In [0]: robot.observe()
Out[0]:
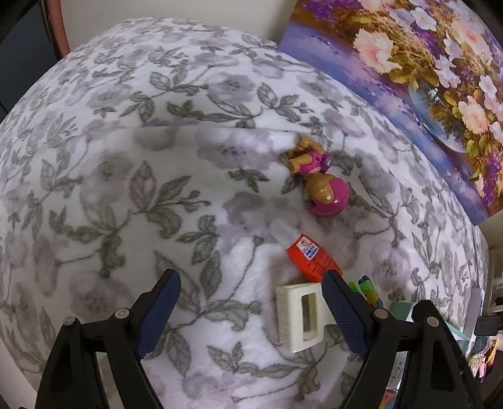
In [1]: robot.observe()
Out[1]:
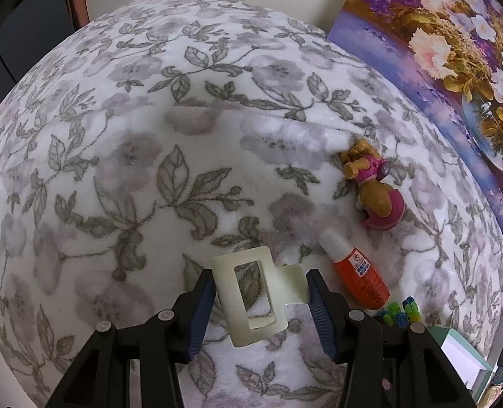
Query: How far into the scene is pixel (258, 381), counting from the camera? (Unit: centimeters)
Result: 11.8 centimetres
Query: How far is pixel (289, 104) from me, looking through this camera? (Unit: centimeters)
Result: 19.7 centimetres
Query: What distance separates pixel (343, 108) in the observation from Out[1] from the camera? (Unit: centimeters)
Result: 20.7 centimetres
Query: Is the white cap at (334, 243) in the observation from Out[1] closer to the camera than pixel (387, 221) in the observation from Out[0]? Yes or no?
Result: Yes
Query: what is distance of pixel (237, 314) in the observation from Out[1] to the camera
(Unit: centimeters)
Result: 9.4 centimetres
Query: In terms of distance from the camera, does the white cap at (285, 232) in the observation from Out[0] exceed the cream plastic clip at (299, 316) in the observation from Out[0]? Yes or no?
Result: Yes
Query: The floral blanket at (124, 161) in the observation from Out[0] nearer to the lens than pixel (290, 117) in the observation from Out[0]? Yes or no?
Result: Yes
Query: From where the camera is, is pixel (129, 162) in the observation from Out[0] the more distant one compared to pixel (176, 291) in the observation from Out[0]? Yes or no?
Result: Yes
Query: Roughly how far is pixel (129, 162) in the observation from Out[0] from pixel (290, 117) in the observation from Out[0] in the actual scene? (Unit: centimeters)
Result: 18.6 centimetres
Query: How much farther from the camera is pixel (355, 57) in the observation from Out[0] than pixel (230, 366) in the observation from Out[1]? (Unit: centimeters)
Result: 11.4 centimetres
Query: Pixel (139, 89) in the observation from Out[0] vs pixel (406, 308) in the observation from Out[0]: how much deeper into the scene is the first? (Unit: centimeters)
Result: 6.8 centimetres
